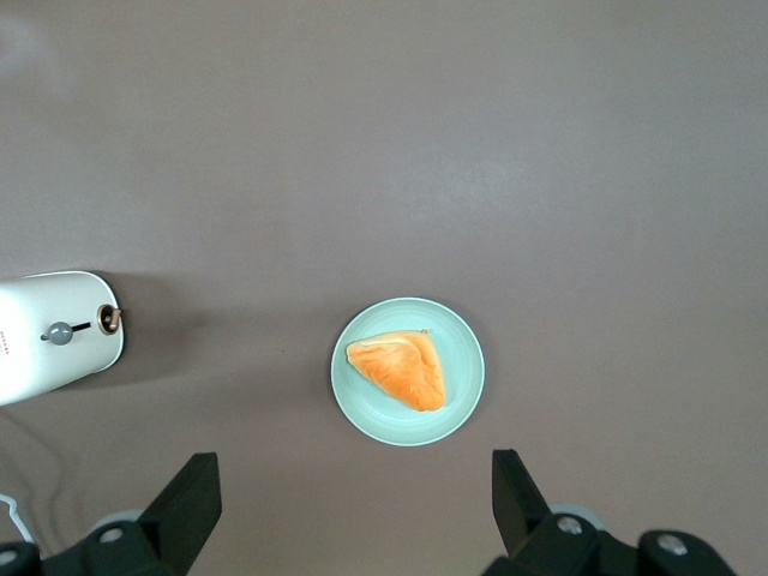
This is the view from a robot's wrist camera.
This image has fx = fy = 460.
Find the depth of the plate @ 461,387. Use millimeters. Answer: 616
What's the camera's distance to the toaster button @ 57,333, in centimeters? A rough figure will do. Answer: 48
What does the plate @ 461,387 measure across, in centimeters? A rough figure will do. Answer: 20
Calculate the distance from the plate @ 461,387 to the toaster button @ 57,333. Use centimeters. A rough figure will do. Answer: 47
